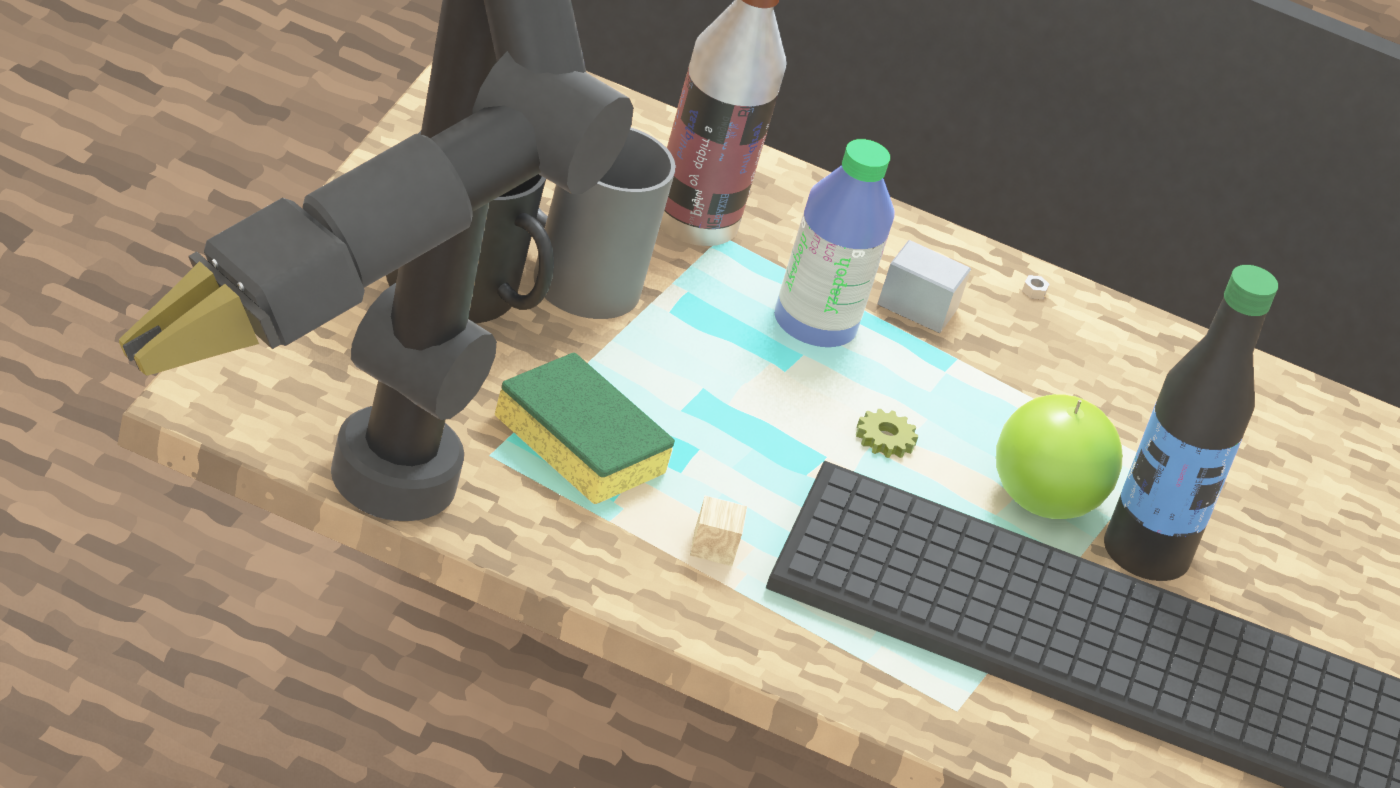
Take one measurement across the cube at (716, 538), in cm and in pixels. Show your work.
Actual span: about 3.9 cm
Endpoints: (711, 560), (725, 501)
Apparent span = sqrt((725 - 711)^2 + (560 - 501)^2) = 61 px
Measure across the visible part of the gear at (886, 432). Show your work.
Actual span: about 4.1 cm
Endpoints: (857, 423), (915, 442)
Apparent span = sqrt((915 - 857)^2 + (442 - 423)^2) = 61 px
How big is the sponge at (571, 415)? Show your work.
Actual span: about 10.7 cm
Endpoints: (524, 373), (644, 481)
Apparent span = sqrt((644 - 524)^2 + (481 - 373)^2) = 161 px
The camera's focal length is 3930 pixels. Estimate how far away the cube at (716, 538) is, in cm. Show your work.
Depth = focal length * actual span / apparent span = 3930 * 3.9 / 61 = 251.3 cm
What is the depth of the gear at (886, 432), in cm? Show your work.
Depth = focal length * actual span / apparent span = 3930 * 4.1 / 61 = 264.1 cm
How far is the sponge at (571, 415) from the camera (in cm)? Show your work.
Depth = focal length * actual span / apparent span = 3930 * 10.7 / 161 = 261.2 cm
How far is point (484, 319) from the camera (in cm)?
263.1
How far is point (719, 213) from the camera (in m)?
2.738
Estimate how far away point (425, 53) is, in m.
4.075
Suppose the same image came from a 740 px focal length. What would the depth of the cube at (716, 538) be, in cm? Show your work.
Depth = focal length * actual span / apparent span = 740 * 3.9 / 61 = 47.3 cm
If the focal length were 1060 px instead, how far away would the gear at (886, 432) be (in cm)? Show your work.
Depth = focal length * actual span / apparent span = 1060 * 4.1 / 61 = 71.2 cm
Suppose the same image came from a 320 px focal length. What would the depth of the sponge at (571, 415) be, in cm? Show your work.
Depth = focal length * actual span / apparent span = 320 * 10.7 / 161 = 21.3 cm
